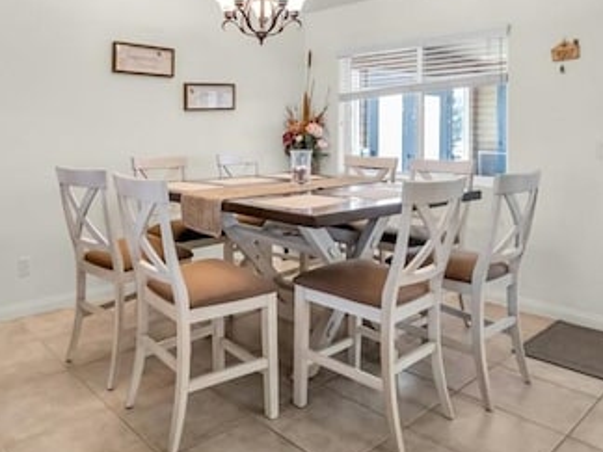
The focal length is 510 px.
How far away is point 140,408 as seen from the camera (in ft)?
7.41

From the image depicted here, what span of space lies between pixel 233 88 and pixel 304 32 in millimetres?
1031

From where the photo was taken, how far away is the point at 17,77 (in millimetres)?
2939

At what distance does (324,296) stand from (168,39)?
257 centimetres

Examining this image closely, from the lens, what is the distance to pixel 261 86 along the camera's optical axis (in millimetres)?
4528

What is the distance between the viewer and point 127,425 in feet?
7.00

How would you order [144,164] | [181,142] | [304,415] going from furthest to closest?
1. [181,142]
2. [144,164]
3. [304,415]

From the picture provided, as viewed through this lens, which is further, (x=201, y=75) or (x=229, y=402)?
(x=201, y=75)

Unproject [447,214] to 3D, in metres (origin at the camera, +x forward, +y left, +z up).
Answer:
(2.07, -0.54, 0.06)

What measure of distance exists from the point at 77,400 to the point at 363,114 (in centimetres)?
341

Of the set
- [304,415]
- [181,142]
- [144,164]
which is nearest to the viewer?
[304,415]

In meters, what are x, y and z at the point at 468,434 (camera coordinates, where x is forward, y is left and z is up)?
(2.27, -0.63, -0.80)

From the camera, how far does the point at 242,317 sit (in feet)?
11.3

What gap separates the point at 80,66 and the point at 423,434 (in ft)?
9.61

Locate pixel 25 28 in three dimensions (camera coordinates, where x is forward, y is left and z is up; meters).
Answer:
(2.93, 1.78, 1.26)

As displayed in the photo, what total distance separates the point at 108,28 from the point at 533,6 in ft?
9.46

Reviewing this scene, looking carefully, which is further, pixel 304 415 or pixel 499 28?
pixel 499 28

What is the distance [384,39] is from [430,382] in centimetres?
277

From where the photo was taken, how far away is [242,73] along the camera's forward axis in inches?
171

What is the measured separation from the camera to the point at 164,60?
3.72 meters

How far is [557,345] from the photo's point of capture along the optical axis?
3250 millimetres

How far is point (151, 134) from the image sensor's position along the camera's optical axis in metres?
3.75
